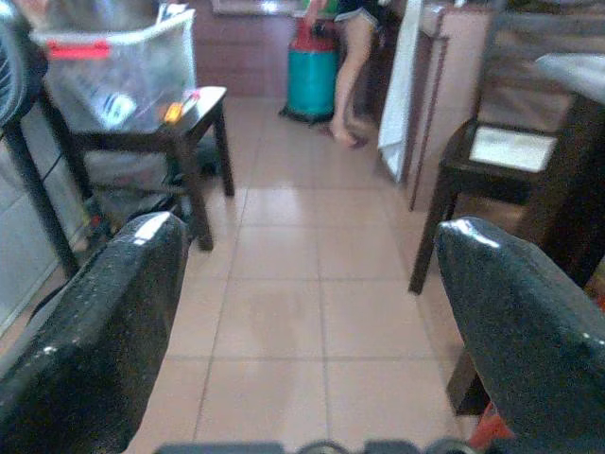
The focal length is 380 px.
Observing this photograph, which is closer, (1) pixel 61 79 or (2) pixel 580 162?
(2) pixel 580 162

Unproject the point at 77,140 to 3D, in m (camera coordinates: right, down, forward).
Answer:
(-0.611, -0.223, 1.051)

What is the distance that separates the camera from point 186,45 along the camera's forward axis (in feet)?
3.93

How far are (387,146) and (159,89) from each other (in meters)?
0.89

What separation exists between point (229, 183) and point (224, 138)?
19.3 centimetres

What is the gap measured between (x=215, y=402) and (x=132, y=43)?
846mm

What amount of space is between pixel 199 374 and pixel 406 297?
599 millimetres

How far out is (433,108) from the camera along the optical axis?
4.026 feet

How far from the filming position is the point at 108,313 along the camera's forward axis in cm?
6.1

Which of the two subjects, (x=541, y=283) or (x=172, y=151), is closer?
(x=541, y=283)

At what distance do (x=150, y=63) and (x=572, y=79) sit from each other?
0.90 meters

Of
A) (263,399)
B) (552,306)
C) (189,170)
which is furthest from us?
(189,170)

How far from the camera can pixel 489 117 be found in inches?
45.06

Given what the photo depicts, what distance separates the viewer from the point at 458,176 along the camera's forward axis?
88.1cm

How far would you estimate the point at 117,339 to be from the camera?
0.207ft

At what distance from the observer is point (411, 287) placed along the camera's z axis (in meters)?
1.12

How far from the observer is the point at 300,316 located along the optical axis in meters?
1.07

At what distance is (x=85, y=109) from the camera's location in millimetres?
1003

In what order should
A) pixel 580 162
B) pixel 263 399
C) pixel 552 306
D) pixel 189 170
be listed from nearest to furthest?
pixel 552 306 → pixel 580 162 → pixel 263 399 → pixel 189 170

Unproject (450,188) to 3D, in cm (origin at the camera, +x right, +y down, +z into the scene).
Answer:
(35.2, -7.9, 90.6)

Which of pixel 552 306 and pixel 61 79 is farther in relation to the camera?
pixel 61 79

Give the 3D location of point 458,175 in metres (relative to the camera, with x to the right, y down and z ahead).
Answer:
(0.360, -0.107, 0.881)

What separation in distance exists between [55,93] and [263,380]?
884 millimetres
